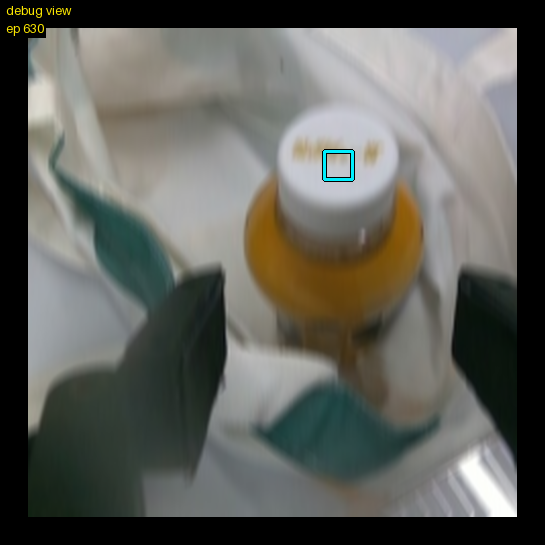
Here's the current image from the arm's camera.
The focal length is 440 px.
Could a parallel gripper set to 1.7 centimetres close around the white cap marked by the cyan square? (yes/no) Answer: No.
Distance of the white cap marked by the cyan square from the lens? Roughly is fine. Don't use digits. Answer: Ten centimetres.
